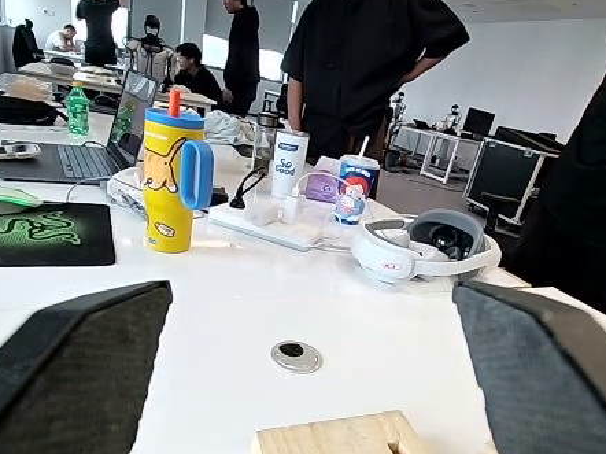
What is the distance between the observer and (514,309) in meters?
0.07

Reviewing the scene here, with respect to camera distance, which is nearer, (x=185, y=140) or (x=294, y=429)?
(x=294, y=429)

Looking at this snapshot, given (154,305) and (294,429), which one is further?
(294,429)

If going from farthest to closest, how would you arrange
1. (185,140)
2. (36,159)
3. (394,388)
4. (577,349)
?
(36,159) > (185,140) > (394,388) > (577,349)

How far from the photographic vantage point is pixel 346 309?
18.68 inches

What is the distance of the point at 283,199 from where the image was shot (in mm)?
735

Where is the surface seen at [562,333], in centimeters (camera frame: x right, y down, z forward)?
(4.0, 1.6, 6.2)

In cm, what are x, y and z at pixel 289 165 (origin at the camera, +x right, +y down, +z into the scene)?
(-2.3, -10.7, 73.9)

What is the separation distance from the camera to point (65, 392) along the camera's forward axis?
2.33 inches

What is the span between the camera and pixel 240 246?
0.57 meters

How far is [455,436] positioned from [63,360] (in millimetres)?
342

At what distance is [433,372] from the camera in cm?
39.9

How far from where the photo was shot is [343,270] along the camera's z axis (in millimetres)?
563

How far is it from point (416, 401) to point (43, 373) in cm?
35.5

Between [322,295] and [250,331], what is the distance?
4.76 inches

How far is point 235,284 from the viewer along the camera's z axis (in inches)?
18.72

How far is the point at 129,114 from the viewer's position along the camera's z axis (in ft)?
2.78

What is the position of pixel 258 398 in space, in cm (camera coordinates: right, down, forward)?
(-3.6, 13.8, 32.1)

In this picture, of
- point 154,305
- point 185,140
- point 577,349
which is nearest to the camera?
point 577,349

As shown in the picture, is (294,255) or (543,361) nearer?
(543,361)

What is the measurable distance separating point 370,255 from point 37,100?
1002 mm

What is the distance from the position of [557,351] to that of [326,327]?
381 mm

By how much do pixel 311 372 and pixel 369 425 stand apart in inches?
3.74
